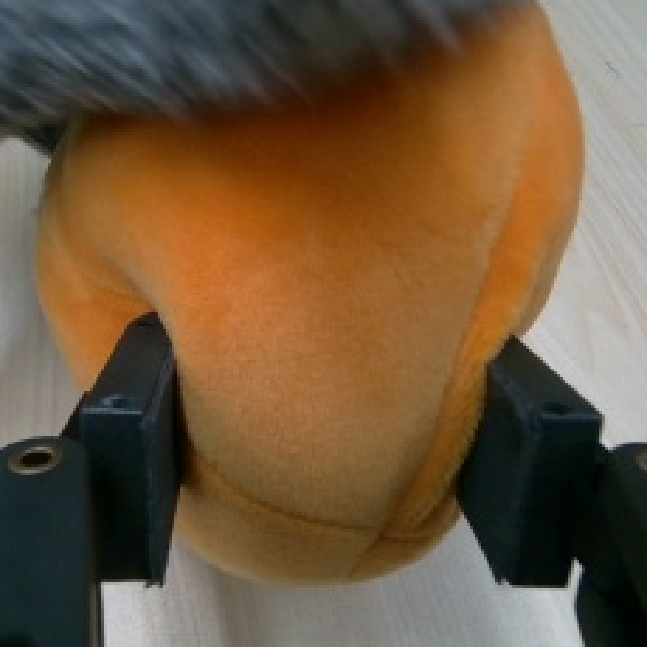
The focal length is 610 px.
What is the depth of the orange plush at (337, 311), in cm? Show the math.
Physical size ≈ 6.4 cm
Edge pixels: (284, 109), (404, 560)
Size in pixels = √((404 - 284)² + (560 - 109)²) = 467 px
Depth = focal length · physical size / size in pixels = 610 · 6.4 / 467 = 8.4 cm
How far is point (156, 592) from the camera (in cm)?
16.0
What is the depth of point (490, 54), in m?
0.078
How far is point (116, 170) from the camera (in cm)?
8.6
